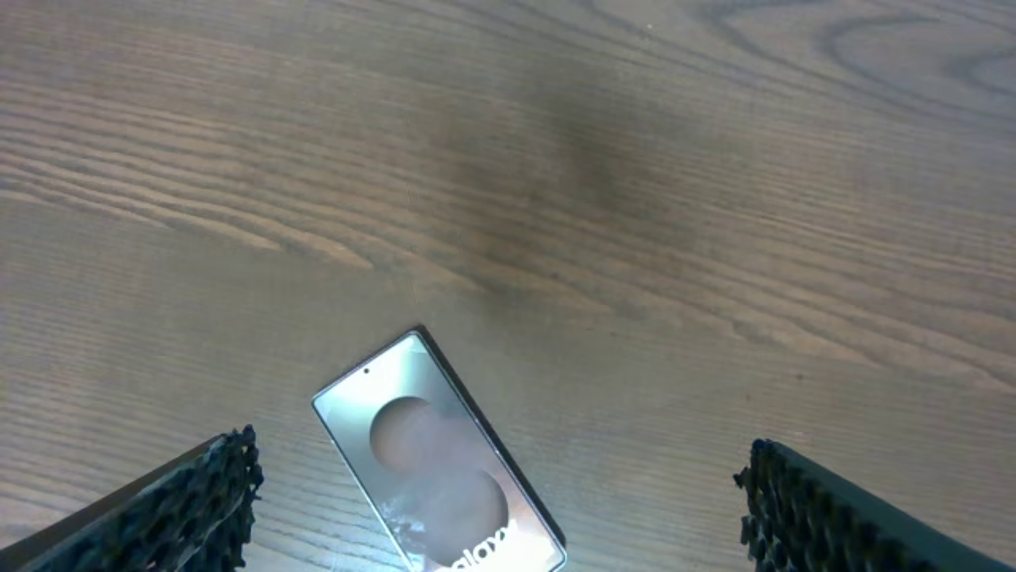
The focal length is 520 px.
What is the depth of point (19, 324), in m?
0.316
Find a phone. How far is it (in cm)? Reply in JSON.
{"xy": [456, 506], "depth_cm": 30.1}
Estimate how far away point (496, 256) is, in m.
0.344
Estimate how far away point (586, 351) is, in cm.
33.3
